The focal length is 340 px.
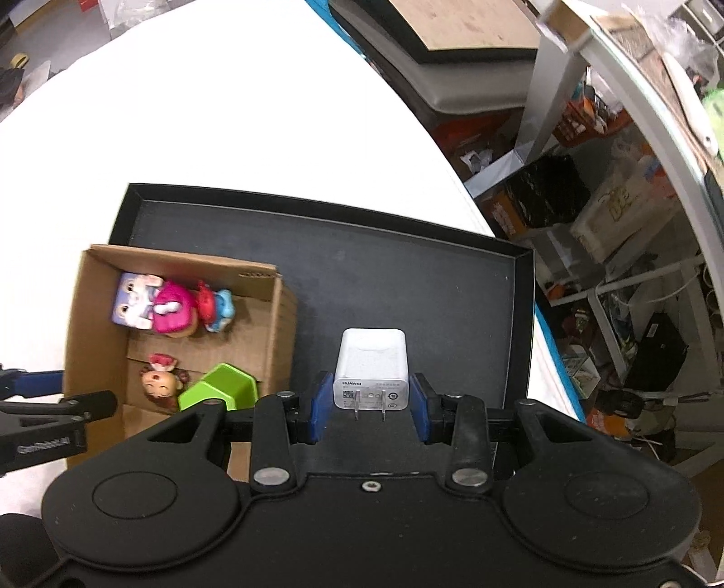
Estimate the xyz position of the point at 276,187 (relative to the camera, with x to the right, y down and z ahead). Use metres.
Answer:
(-0.096, -0.111, 0.315)

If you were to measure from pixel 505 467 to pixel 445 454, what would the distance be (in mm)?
62

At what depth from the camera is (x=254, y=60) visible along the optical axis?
339mm

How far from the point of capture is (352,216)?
0.30 m

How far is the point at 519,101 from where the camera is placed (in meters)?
0.47

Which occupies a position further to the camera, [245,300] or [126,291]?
[245,300]

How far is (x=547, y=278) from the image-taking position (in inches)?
35.94

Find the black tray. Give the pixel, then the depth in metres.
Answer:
(407, 290), 0.319 metres

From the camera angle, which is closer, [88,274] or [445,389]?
[88,274]

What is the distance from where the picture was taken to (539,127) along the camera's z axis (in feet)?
1.26

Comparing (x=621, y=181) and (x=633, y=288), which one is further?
(x=633, y=288)

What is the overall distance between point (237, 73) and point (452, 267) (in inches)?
13.97

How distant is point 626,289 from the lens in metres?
0.57

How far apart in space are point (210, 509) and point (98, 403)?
0.24m

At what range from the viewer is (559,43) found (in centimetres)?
18.6

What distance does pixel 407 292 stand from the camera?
318mm

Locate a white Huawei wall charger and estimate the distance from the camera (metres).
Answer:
[371, 367], 0.134 metres

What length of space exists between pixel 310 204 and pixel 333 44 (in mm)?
271

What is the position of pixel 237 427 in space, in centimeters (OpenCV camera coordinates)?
(-3.8, 3.7, 8.6)
